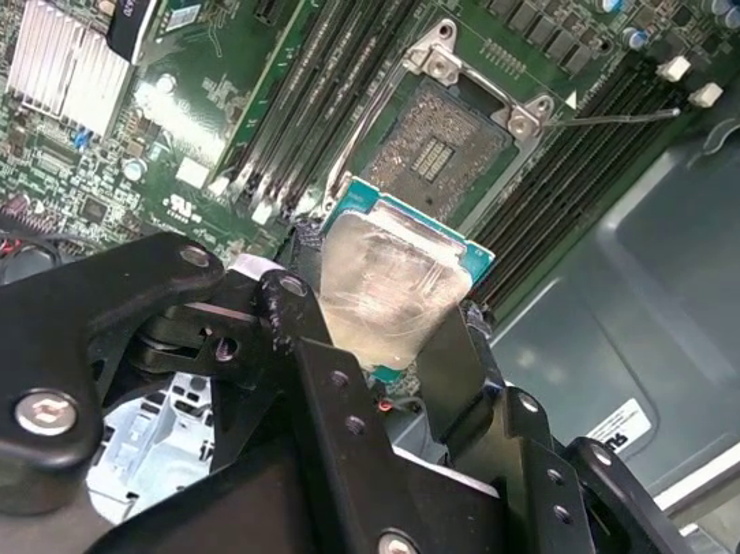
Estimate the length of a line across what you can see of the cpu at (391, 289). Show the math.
Real span ≈ 3.9 cm
Edges: (321, 249), (441, 317)
Span in the image = √((441 − 321)² + (317 − 249)²) = 138 px
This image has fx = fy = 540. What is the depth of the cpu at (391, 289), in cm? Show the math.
Depth = focal length × real span ÷ span in the image = 540 × 3.9 ÷ 138 = 15.3 cm
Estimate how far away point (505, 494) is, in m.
0.09
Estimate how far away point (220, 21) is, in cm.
22.7
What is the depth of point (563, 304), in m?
0.27
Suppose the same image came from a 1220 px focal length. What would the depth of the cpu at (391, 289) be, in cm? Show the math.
Depth = focal length × real span ÷ span in the image = 1220 × 3.9 ÷ 138 = 34.5 cm
